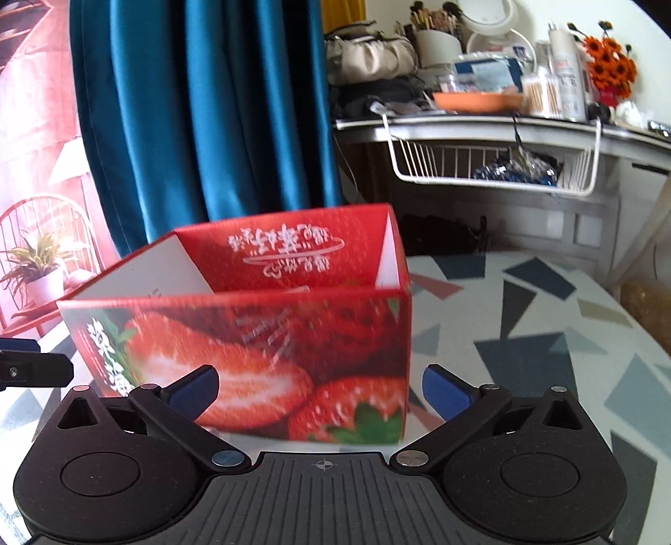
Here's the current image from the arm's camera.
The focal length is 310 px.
Operator: nearer the camera? the surface at (178,48) or the carton located at (252,335)
Robot: The carton located at (252,335).
Operator: The surface at (127,171) and the surface at (106,338): which one is nearer to the camera?
Robot: The surface at (106,338).
Operator: Which is nearer to the camera, would you say: the surface at (308,372) or the surface at (66,229)?
Robot: The surface at (308,372).
Operator: Estimate, in the real 3D scene, the distance from the surface at (106,338) to the carton located at (252,335).
Robot: 14.4 cm.
Operator: Estimate how far from the lens the surface at (178,395) is.
Robot: 9.5 cm.
Operator: Distance, the surface at (66,229) to the surface at (127,171)?
Robot: 45.5 cm.
Operator: distance the surface at (178,395) and the surface at (207,244)
Robot: 34.8 cm.
Operator: Estimate how far from the lens the surface at (207,244) is.
Robot: 40.9 cm.
